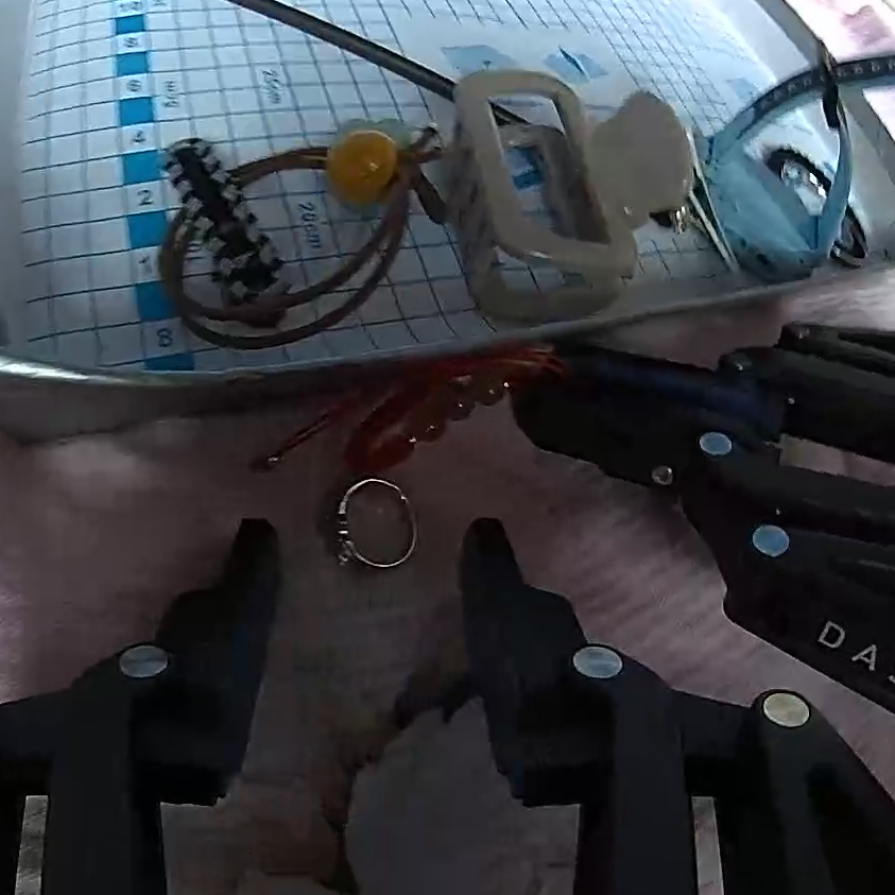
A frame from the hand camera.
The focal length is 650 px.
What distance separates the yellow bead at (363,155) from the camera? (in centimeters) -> 13.7 cm
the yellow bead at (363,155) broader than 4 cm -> No
